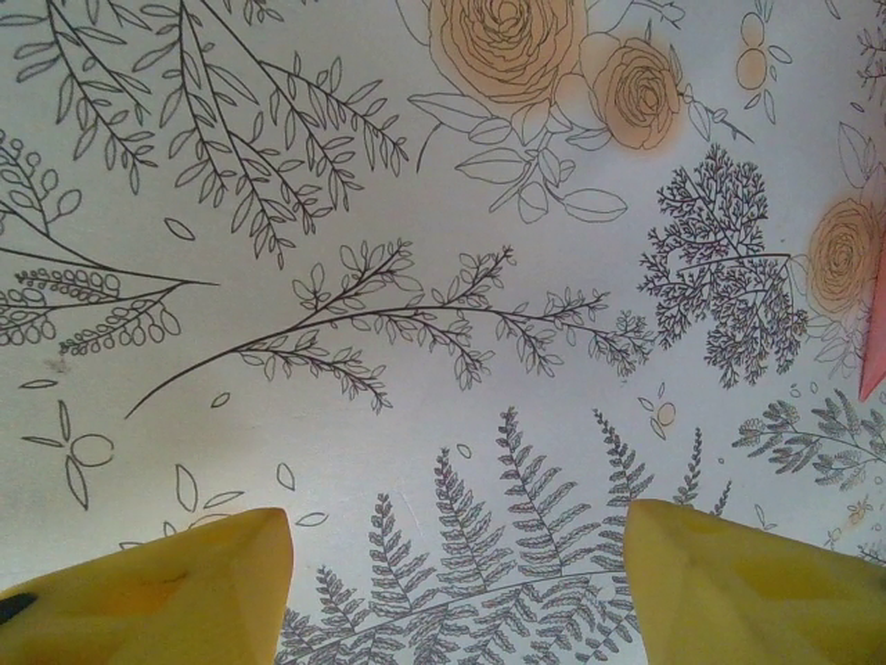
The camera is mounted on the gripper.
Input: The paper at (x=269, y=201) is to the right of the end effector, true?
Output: No.
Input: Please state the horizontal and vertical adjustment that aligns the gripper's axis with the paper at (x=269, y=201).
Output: 3.7 centimetres left, 4.9 centimetres up.
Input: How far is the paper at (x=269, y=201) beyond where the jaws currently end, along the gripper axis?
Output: About 3.6 centimetres.
